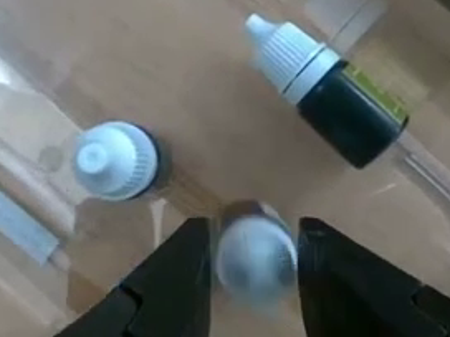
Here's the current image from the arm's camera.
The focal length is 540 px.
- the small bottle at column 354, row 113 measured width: 1.6 centimetres
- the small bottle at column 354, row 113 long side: 4.8 centimetres
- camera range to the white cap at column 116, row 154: 11.5 centimetres
